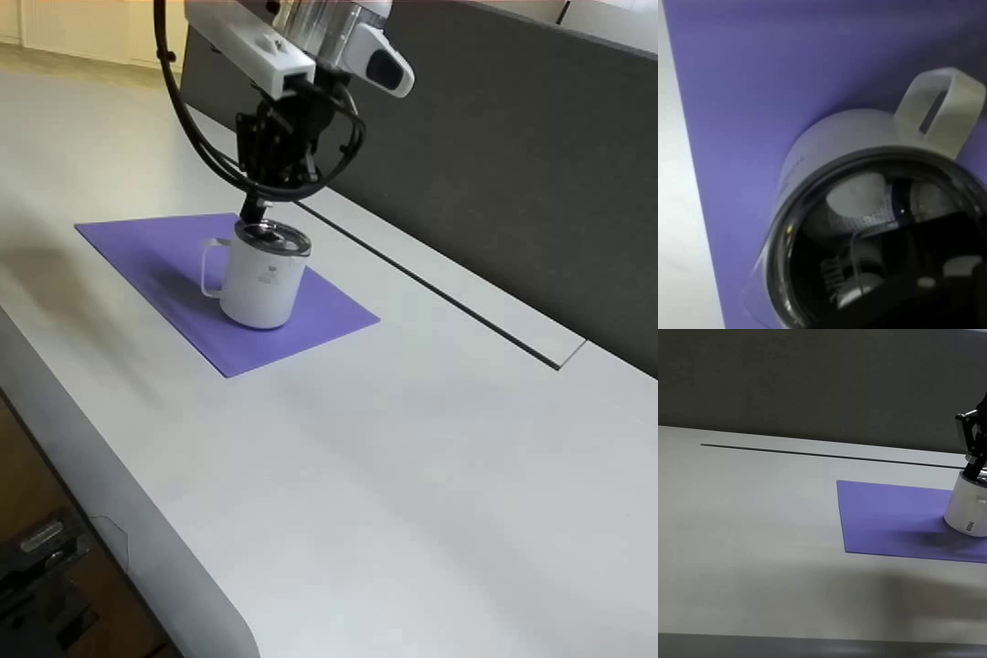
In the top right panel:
Is the surface at (702, 107) further back in the scene than the lid at (819, 255)?
(1) No (2) Yes
2
Looking from the camera, how much further away is the surface at (774, 21) than the surface at (960, 267)?
(1) 8 cm (2) 3 cm (3) 15 cm (4) 5 cm
1
What's the z-distance of the surface at (743, 54) from the camera?
(1) 15 cm (2) 8 cm (3) 25 cm (4) 43 cm
3
Not the pixel distance, the real one: how far is the surface at (702, 107) from the lid at (819, 255)?
(1) 5 cm (2) 48 cm (3) 23 cm (4) 11 cm
4
Which is nearest the camera out of the surface at (877, 236) and the surface at (658, 11)?
(1) the surface at (877, 236) (2) the surface at (658, 11)
1
distance camera the surface at (680, 250)
(1) 8 cm (2) 12 cm (3) 18 cm (4) 27 cm
4
From the surface at (774, 21), how far is the surface at (960, 267)?
(1) 2 cm (2) 15 cm (3) 4 cm (4) 8 cm
2
Tell me the distance between the surface at (877, 236) and the surface at (658, 11).
(1) 23 cm (2) 15 cm
2
